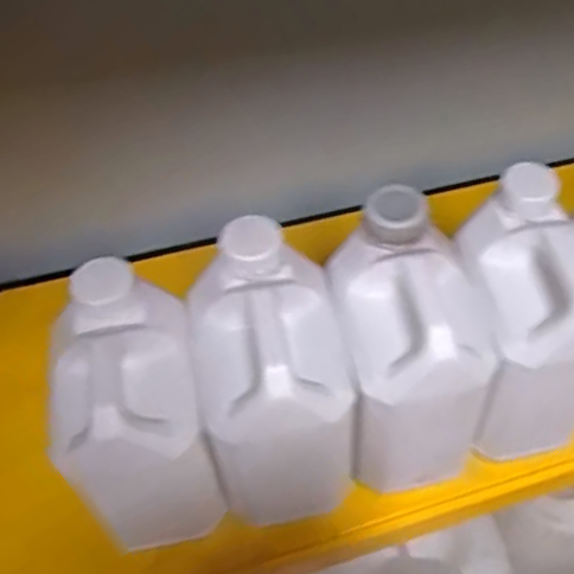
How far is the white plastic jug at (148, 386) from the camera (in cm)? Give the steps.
Edges: (91, 262), (152, 547)
Real span ≈ 23.4 cm
Span in the image = sqrt((152 - 91)^2 + (547 - 262)^2) = 291 px
Focal length ≈ 740 px
Distance = focal length * real span / span in the image = 740 * 23.4 / 291 = 59.5 cm
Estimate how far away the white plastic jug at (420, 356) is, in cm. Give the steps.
Edges: (389, 185), (434, 482)
Real span ≈ 24.8 cm
Span in the image = sqrt((434 - 389)^2 + (482 - 185)^2) = 300 px
Distance = focal length * real span / span in the image = 740 * 24.8 / 300 = 61.2 cm
